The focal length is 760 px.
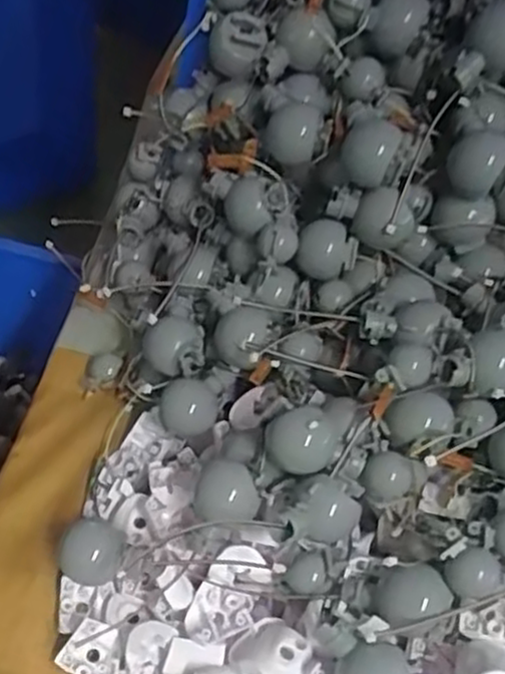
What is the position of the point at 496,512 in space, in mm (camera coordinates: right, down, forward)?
(125, 91, 394)

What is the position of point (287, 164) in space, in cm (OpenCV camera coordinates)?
(2.1, -11.1, 53.0)

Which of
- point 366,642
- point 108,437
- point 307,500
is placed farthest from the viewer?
point 108,437

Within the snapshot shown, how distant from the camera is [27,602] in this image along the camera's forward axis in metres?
0.401

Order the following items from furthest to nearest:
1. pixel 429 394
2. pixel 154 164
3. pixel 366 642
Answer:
pixel 154 164, pixel 429 394, pixel 366 642

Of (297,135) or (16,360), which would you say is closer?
(297,135)

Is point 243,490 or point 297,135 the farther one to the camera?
point 297,135

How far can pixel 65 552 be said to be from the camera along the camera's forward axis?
15.73 inches

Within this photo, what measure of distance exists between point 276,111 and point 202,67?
93 mm

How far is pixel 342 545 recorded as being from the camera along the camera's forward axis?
407 millimetres

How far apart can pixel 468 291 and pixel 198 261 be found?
0.174 metres

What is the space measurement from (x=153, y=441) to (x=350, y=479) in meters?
0.140

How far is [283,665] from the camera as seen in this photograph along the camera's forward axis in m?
0.354

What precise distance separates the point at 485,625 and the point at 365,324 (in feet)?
0.594

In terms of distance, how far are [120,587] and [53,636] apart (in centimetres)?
4.5

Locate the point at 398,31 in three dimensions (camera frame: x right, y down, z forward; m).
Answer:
(0.093, -0.196, 0.544)

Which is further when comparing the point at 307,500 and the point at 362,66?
the point at 362,66

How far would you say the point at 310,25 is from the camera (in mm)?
536

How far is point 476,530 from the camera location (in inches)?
15.18

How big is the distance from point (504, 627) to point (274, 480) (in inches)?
5.37

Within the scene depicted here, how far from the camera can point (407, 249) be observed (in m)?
0.520

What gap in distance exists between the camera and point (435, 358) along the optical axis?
1.418 feet

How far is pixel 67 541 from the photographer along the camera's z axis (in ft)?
1.316
